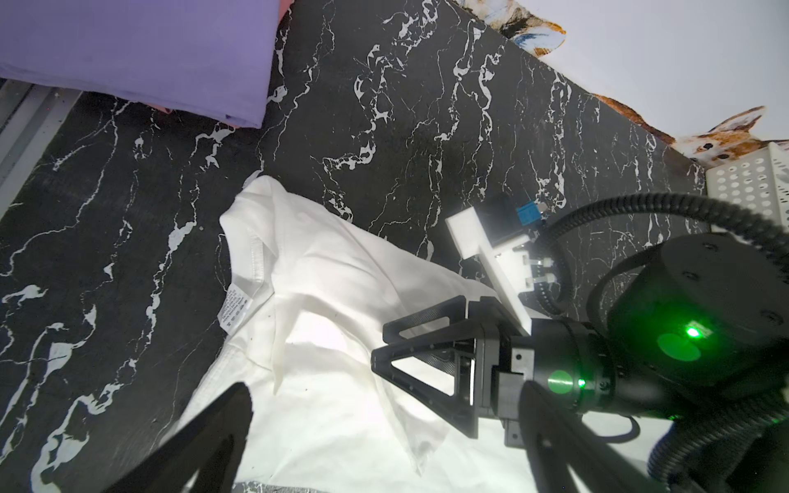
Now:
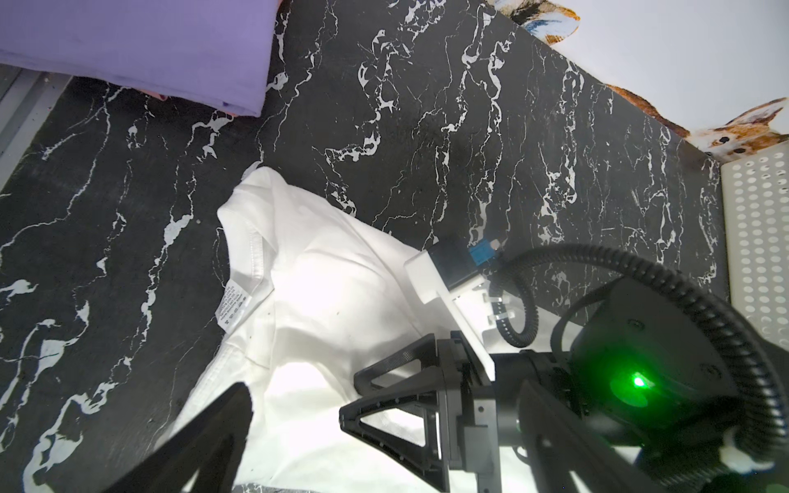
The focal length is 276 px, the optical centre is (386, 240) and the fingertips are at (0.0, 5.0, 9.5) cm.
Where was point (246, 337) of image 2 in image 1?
[247, 338]
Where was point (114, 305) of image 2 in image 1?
[120, 309]
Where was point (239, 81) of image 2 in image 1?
[240, 93]
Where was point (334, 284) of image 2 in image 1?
[332, 286]
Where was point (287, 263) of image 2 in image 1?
[286, 267]
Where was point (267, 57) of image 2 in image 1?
[268, 71]
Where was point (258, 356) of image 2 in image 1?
[259, 357]
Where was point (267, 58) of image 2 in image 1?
[268, 71]
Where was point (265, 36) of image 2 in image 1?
[266, 50]
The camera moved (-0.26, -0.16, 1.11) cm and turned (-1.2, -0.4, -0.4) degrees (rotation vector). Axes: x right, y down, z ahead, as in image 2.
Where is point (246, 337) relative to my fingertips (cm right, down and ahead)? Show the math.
Match in image 1: (247, 338)
Lens distortion: small
Without the rotation = (247, 338) rotated by (1.2, 0.4, 0.4) degrees = (250, 330)
Parallax in y = 330 - 337 = -7 px, too small to triangulate
Depth by eye ≈ 21.4 cm
Right of the camera ≈ -10.8 cm
Down from the camera ≈ 7.0 cm
Offset = (right, down, depth) - fingertips = (-10.8, 7.0, 21.4) - (0.0, 5.0, 9.5) = (-10.8, 2.0, 11.9) cm
Between the fingers? no
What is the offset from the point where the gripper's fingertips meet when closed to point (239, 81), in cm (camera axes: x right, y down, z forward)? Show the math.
Match in image 1: (240, 93)
Lens distortion: small
Without the rotation = (240, 93) rotated by (1.2, 0.4, 0.4) degrees = (242, 85)
Parallax in y = 85 - 81 = 4 px, too small to triangulate
Depth by eye ≈ 22.1 cm
Right of the camera ≈ -11.7 cm
Down from the camera ≈ -12.0 cm
Offset = (right, down, depth) - fingertips = (-11.7, -12.0, 22.1) - (0.0, 5.0, 9.5) = (-11.7, -17.0, 12.6) cm
Between the fingers? no
